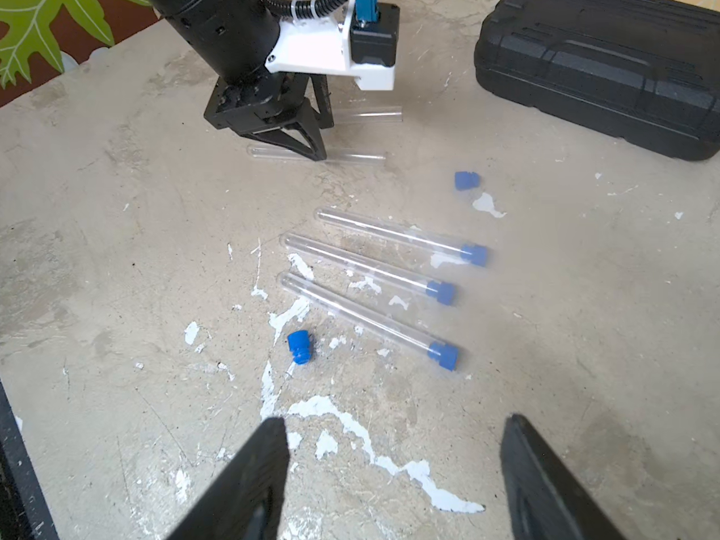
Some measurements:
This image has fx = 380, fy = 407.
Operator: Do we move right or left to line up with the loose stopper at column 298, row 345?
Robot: left
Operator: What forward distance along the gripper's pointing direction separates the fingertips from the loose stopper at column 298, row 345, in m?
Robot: ~0.155 m
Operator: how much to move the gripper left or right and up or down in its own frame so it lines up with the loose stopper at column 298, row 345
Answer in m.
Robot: left 0.072 m, down 0.119 m
